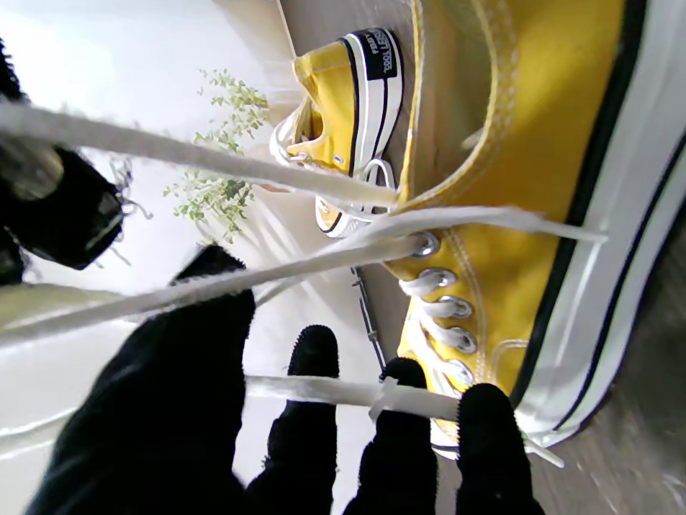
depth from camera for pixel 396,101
258mm.
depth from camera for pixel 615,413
144mm.
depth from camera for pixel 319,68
244mm.
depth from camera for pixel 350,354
474mm.
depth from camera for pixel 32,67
471mm.
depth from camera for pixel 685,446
122mm.
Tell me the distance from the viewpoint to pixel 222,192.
495mm.
